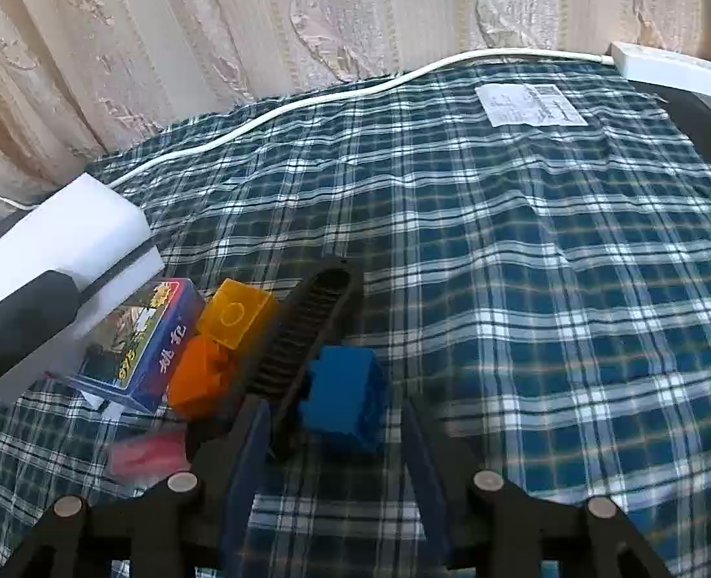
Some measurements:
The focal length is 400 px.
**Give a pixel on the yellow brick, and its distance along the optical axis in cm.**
(239,310), 18 centimeters

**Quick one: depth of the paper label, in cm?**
Approx. 27 centimeters.

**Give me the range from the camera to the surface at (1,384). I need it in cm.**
Approx. 8 centimeters.

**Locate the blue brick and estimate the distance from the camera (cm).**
(345,397), 13 centimeters

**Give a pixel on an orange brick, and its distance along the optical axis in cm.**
(203,368), 15 centimeters

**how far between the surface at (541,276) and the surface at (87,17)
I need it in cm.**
Approx. 47 centimeters.

